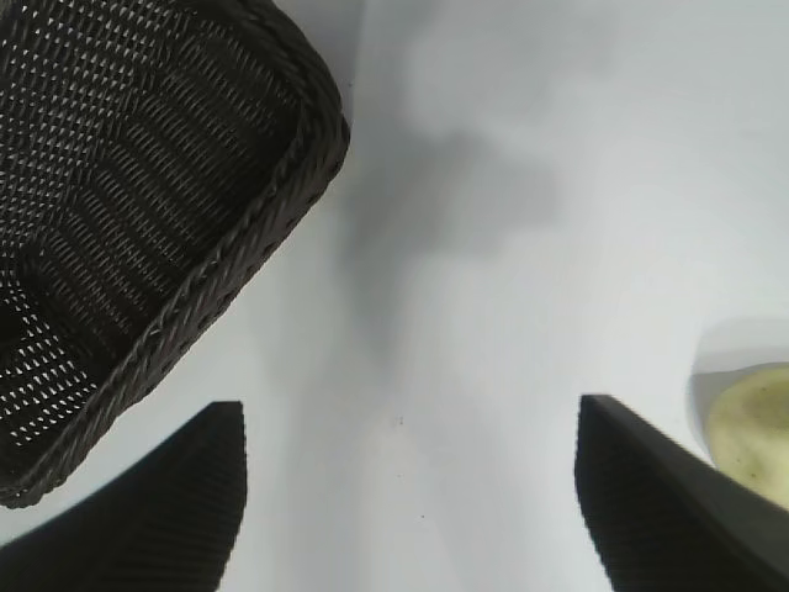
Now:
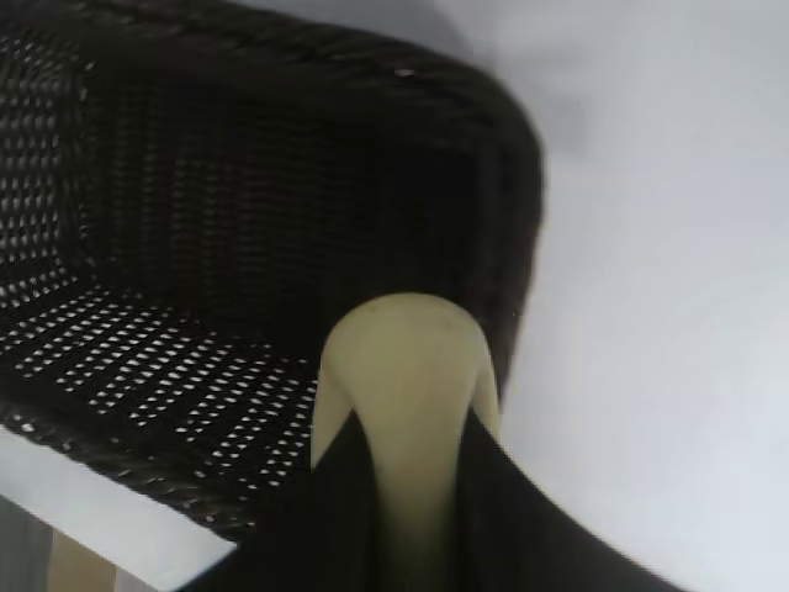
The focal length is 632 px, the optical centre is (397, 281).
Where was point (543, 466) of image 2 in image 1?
[420, 532]
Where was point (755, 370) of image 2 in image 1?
[564, 418]
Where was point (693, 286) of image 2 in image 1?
[503, 356]
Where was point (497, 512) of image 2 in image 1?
on the gripper
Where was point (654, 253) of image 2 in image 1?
[468, 334]
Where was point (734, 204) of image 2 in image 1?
[516, 287]
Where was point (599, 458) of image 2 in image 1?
[464, 516]
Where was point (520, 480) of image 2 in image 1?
on the gripper
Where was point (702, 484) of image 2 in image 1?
[548, 525]
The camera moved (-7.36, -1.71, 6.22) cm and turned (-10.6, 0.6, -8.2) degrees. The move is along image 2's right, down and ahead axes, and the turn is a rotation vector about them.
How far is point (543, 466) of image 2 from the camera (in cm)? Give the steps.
In image 1: (420, 532)
Lens distortion: small
Corrected for the turn = (420, 532) rotated by (10.6, -0.6, 8.2) degrees = (386, 405)
Shift in x = 386 - 543 = -157 px
Pixels from centre = 386 - 397 = -11 px
Depth = (focal length * move right - pixels from centre * move ahead) / shift = (632 * (-7.36) - (-11) * 6.22) / (-157) = (-4651.52 - (-68.42)) / (-157) = -4583.1 / (-157) = 29.2 cm
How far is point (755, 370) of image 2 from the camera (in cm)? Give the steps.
In image 1: (564, 418)
Lens distortion: small
Corrected for the turn = (564, 418) rotated by (10.6, -0.6, 8.2) degrees = (540, 320)
Shift in x = 540 - 755 = -215 px
Pixels from centre = 540 - 397 = 143 px
Depth = (focal length * move right - pixels from centre * move ahead) / shift = (632 * (-7.36) - 143 * 6.22) / (-215) = (-4651.52 - 889.46) / (-215) = -5540.98 / (-215) = 25.8 cm
